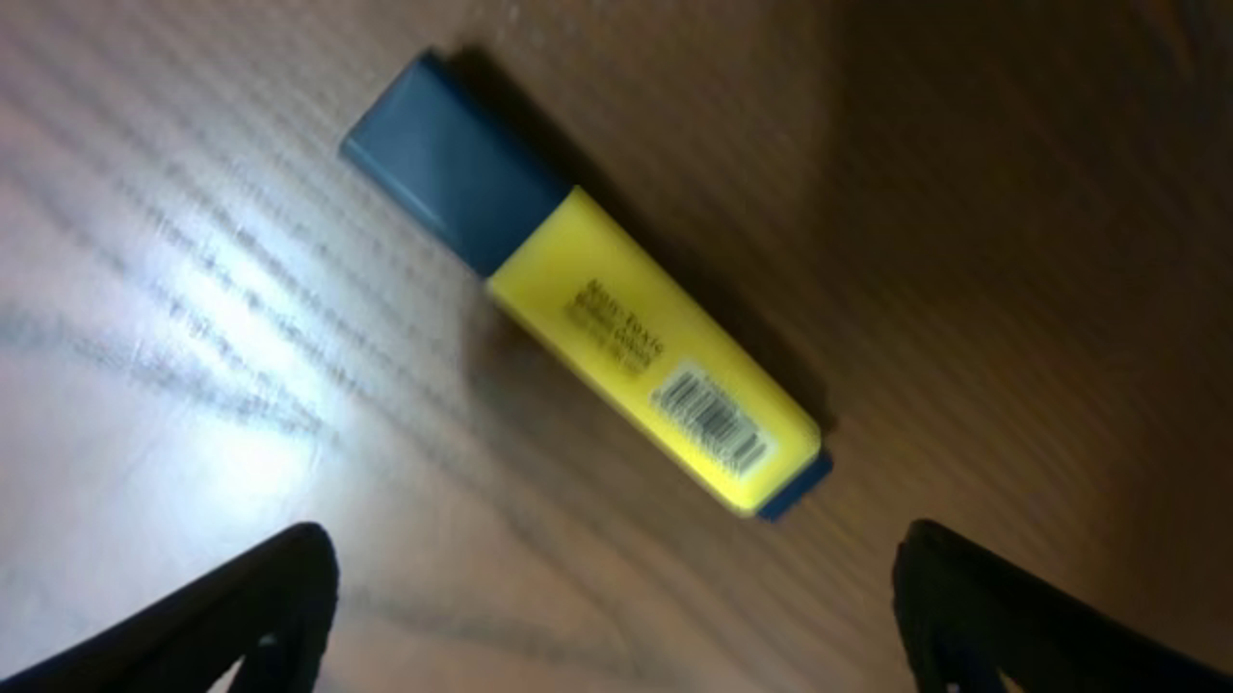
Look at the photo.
gripper opening for the blue cap @ <444, 156> - 21 mm
the yellow marker measured width - 25 mm
longest extent of the blue cap @ <444, 156> - 33 mm
range to the blue cap @ <444, 156> - 105 mm
